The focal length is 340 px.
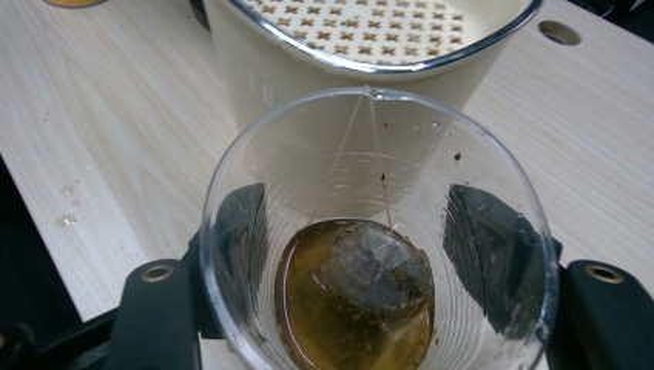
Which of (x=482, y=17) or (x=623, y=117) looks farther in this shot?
(x=623, y=117)

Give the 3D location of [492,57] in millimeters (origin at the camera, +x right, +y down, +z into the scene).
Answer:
(67, -51, 135)

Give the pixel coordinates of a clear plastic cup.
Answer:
[378,232]

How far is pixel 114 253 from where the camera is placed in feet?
0.64

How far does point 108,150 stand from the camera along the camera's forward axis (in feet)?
0.77

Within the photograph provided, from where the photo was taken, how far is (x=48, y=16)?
0.31m

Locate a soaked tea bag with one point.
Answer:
(363,284)

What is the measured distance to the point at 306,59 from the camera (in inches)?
4.32

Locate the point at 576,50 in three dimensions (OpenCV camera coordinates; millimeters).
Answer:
(280, -151, 372)

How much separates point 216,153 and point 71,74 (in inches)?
5.76

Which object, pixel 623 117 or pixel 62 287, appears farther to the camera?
pixel 623 117

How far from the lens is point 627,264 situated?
0.23m

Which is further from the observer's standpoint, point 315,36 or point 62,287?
point 62,287

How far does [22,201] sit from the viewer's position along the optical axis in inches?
8.22

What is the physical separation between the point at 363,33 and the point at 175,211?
0.509 ft

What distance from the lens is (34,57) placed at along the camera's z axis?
27.5 cm

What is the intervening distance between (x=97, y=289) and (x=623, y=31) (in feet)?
1.94

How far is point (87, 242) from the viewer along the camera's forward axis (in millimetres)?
196

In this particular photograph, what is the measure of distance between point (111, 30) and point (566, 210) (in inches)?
16.26
